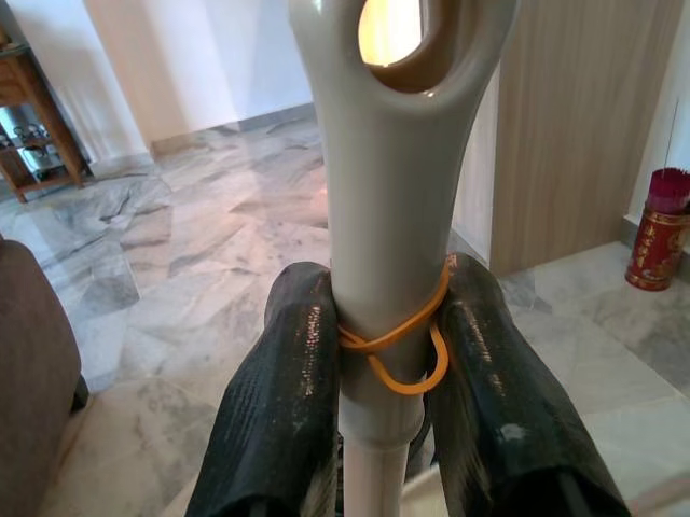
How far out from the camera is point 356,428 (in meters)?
0.10

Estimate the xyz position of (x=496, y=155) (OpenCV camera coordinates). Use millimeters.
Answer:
(364, -251, 1093)

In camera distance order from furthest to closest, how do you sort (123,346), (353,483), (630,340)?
(123,346) > (630,340) > (353,483)

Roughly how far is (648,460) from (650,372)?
0.22 m

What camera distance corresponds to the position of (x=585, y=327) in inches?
43.65

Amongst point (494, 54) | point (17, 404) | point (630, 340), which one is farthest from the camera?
point (630, 340)

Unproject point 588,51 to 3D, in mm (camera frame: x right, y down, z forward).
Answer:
(542, -468, 1001)

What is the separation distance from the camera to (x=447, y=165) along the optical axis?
0.217 ft

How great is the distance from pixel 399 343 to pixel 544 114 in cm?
114.1

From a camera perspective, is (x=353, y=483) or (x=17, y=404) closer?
(x=353, y=483)

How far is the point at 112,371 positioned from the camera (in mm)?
1229

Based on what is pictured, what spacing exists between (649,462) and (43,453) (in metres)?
1.18

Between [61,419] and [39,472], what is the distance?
0.12 metres

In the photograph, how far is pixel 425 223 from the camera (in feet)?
0.23

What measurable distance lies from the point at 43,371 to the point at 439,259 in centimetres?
108.9

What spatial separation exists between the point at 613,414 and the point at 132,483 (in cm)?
103.6

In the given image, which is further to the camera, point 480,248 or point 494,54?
point 480,248

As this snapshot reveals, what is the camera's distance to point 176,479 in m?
0.94

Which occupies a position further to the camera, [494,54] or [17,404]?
[17,404]

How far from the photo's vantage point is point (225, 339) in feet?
4.16

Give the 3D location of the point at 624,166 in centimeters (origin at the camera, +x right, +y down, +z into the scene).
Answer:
(76.2, -25.0, 121.9)

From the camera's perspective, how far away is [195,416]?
3.487 feet

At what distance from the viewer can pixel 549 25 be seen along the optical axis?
3.093 ft
